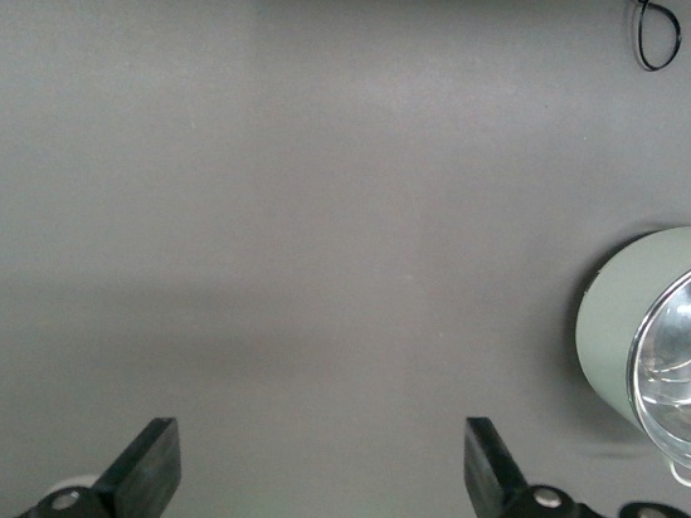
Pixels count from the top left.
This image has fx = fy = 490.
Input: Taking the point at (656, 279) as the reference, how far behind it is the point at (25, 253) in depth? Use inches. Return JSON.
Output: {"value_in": 3.3}
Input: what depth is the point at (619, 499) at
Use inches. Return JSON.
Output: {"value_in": 26.5}
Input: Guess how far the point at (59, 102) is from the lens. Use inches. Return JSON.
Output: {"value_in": 21.5}
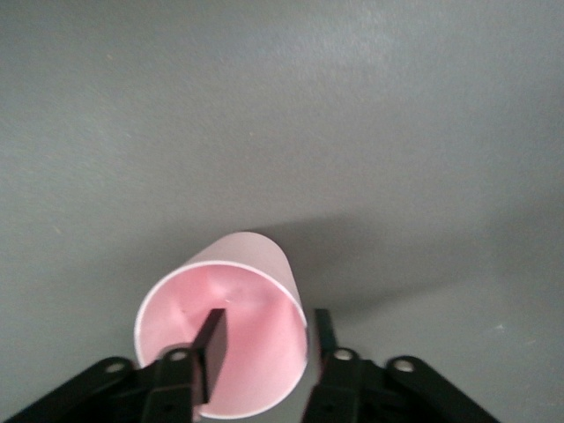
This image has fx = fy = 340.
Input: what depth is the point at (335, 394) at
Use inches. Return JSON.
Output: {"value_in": 3.6}
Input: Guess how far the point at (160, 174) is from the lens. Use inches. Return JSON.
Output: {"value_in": 8.4}
